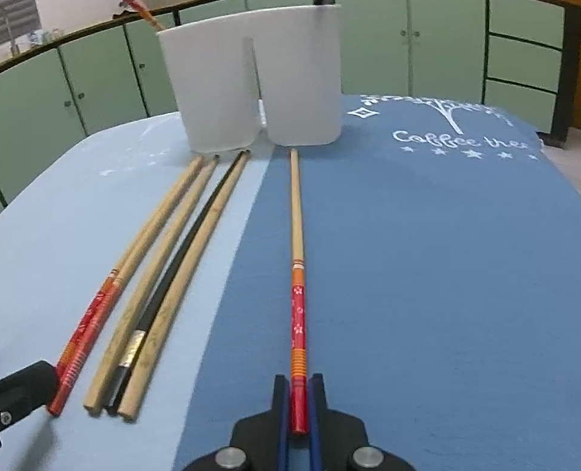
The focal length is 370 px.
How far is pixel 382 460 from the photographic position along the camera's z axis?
65mm

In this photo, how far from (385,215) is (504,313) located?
0.304ft

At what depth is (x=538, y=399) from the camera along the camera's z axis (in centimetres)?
10.7

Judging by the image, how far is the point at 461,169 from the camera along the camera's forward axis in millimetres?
254

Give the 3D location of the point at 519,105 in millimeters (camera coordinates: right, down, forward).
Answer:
(1089, -683, 1467)

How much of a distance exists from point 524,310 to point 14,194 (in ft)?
5.297

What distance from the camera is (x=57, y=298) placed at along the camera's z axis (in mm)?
189

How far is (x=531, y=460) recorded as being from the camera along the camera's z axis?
0.089 meters

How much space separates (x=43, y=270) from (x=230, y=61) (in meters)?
0.212

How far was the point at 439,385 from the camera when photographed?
0.121m

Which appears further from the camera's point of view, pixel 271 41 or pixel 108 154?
pixel 108 154

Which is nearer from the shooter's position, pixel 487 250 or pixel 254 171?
pixel 487 250

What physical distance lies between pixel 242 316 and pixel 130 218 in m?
0.139

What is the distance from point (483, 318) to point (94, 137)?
0.517 meters

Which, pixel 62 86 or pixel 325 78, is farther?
pixel 62 86

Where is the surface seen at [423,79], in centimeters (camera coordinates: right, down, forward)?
(63.4, -79.2, 161.8)

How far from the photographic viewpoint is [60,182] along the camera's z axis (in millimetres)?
351

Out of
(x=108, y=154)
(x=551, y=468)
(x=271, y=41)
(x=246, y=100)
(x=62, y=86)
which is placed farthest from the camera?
(x=62, y=86)

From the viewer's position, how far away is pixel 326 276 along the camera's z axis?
177 millimetres

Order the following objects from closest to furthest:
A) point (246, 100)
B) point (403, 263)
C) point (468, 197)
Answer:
point (403, 263) < point (468, 197) < point (246, 100)

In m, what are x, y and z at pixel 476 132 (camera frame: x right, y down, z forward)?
(0.175, -0.105, 0.314)

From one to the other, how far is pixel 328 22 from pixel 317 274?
0.197 metres

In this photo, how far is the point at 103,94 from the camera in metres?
1.506
